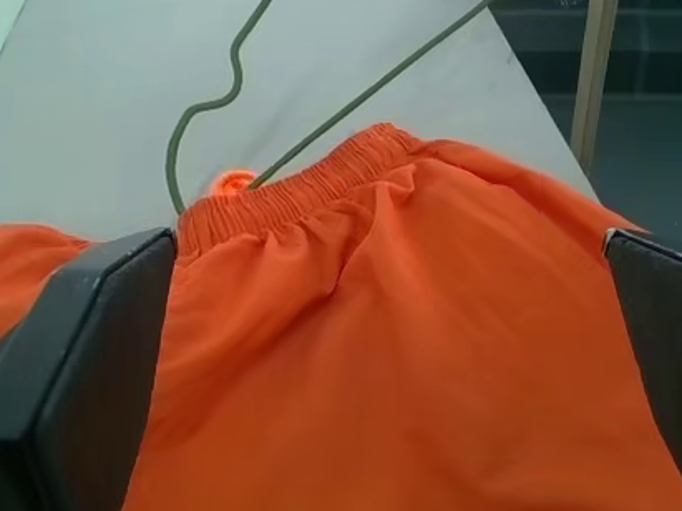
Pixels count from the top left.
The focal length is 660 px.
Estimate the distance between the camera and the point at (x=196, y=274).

29.2 cm.

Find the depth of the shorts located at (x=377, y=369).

26.6 cm.

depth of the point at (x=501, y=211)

29.0 cm.

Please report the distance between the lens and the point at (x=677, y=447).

8.6 cm.

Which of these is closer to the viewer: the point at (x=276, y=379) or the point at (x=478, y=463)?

The point at (x=478, y=463).

